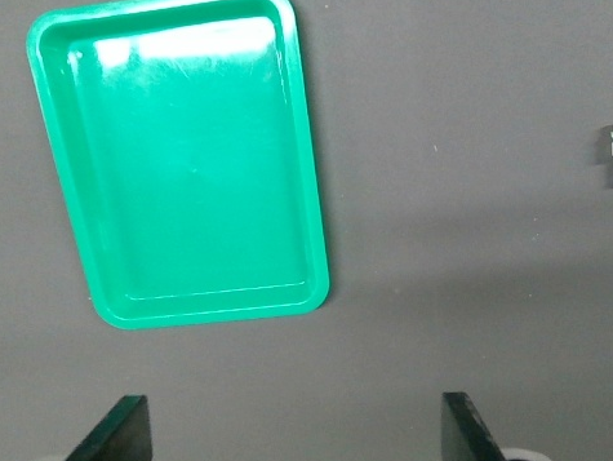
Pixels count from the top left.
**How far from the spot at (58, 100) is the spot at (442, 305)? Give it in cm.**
Roughly 46.1 cm in a straight line.

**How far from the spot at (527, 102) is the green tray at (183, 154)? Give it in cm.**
Roughly 35.8 cm in a straight line.

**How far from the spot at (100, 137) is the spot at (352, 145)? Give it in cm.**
Roughly 27.0 cm in a straight line.

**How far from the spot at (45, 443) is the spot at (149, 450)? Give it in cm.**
Roughly 61.5 cm in a straight line.

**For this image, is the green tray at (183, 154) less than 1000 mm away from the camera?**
Yes.

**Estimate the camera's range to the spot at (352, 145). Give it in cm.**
About 52.1 cm.

